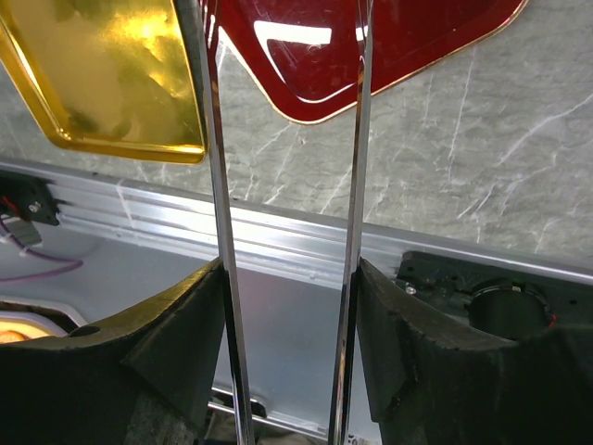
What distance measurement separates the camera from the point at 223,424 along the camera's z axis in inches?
41.09

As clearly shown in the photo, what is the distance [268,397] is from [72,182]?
483 millimetres

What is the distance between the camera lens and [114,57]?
0.290 meters

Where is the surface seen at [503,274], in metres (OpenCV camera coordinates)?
(0.178, 0.048, 0.321)

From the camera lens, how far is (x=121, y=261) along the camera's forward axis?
0.483 metres

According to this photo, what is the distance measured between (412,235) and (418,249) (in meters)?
0.018

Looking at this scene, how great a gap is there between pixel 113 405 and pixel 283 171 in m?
0.268

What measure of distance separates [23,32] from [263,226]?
0.850ft

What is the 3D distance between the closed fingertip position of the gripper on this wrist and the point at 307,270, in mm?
250

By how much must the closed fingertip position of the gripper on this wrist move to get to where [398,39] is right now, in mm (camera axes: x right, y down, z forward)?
(65, -132, 77)

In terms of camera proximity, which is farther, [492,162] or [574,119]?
[492,162]

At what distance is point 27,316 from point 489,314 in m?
0.686

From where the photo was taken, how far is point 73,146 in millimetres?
356

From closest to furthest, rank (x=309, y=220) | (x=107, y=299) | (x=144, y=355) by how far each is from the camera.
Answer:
(x=144, y=355), (x=309, y=220), (x=107, y=299)

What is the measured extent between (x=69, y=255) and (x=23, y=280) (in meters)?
0.169

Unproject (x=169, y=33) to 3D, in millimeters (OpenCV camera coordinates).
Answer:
(-98, -137, 265)

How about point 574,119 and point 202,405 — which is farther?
point 574,119

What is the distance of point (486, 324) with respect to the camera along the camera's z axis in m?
0.301

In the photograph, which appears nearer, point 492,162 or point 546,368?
point 546,368

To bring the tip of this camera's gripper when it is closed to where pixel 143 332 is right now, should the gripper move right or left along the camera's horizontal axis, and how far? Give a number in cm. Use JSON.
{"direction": "left", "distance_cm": 2.8}

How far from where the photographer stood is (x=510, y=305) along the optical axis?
0.301 meters

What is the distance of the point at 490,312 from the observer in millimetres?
306

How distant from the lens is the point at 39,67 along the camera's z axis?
31.4cm

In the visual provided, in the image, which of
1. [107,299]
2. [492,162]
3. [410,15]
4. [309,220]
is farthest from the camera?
[107,299]

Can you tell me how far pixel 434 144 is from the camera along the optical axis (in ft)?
0.880

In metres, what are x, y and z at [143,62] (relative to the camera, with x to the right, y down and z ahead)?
(-0.127, -0.125, 0.285)

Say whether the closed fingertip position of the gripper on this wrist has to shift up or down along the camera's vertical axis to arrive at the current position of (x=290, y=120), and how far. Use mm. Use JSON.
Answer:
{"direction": "up", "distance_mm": 93}
